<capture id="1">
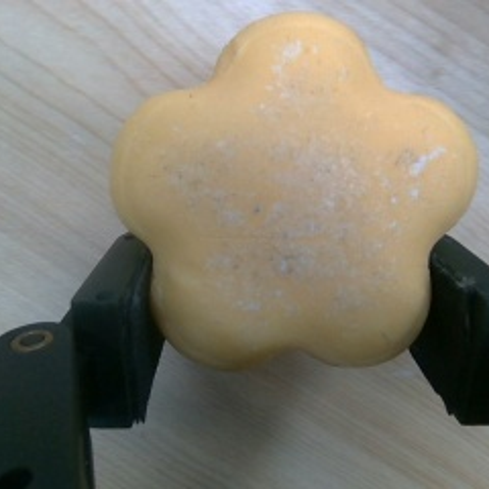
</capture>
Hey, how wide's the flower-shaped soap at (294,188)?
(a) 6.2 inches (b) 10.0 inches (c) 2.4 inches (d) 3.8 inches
(c) 2.4 inches
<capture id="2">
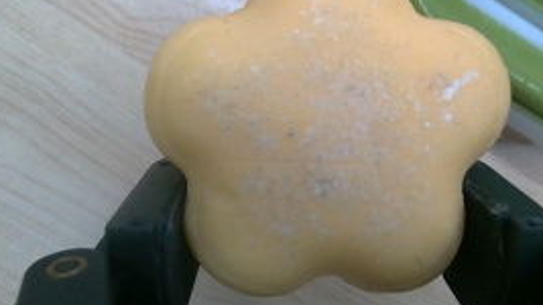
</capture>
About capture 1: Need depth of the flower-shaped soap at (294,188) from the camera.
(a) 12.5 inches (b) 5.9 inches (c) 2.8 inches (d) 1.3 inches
(c) 2.8 inches
